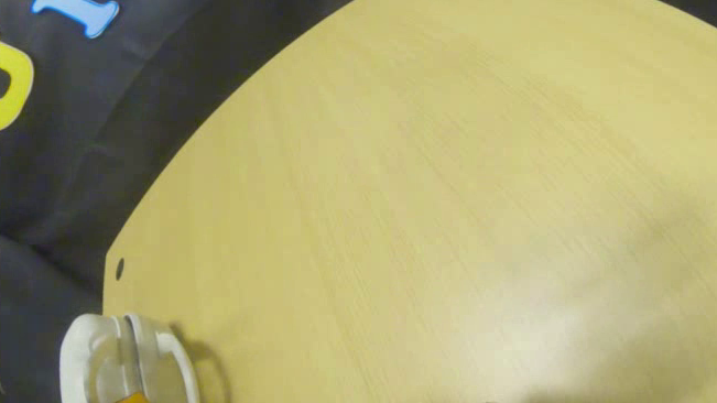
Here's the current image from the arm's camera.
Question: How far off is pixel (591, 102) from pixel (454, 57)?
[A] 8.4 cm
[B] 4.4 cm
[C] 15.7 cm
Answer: [C] 15.7 cm

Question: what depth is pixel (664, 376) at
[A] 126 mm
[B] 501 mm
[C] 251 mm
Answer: [A] 126 mm

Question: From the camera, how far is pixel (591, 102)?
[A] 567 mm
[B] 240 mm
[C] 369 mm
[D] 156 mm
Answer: [B] 240 mm

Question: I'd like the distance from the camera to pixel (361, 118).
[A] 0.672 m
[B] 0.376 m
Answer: [B] 0.376 m

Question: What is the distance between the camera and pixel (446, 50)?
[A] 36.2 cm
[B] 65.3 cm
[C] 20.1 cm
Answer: [A] 36.2 cm

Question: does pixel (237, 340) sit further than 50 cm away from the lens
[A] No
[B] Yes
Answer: [A] No

